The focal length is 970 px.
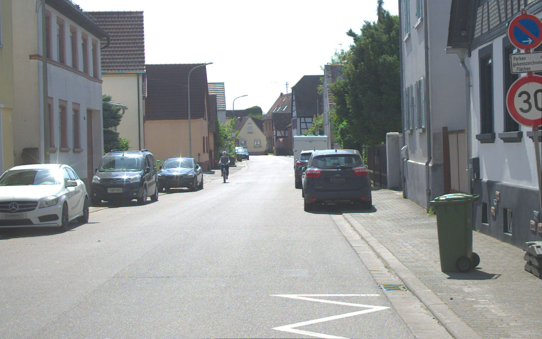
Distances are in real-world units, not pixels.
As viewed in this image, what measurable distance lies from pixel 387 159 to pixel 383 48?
4.39m

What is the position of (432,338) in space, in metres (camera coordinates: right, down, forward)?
(1.36, 1.42, 8.06)

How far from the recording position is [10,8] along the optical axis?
82.9ft

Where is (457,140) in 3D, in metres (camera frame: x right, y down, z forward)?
(4.10, -0.55, 21.01)

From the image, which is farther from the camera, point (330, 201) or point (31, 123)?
point (31, 123)

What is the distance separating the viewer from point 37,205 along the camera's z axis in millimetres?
19782

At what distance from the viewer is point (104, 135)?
38973 mm

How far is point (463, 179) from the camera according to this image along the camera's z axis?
20.5m

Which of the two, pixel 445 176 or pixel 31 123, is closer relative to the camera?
pixel 445 176

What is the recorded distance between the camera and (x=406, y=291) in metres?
10.8

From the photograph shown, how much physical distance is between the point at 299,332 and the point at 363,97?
1224 inches

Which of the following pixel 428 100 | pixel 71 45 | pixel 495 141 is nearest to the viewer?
pixel 495 141

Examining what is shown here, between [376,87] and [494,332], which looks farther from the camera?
[376,87]

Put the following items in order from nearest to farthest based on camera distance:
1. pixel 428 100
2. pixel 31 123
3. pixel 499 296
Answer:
1. pixel 499 296
2. pixel 428 100
3. pixel 31 123

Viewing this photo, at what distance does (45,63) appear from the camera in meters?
29.5

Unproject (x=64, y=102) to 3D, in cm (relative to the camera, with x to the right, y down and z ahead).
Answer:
(-671, -208, 3167)

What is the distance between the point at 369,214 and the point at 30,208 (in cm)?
829

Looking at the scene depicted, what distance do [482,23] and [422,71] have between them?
8306mm

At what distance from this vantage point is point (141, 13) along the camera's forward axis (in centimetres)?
6244

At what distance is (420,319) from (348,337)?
3.76 feet

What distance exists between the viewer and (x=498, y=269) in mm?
11998

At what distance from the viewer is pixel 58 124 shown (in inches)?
1225

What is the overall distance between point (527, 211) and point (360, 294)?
13.5ft
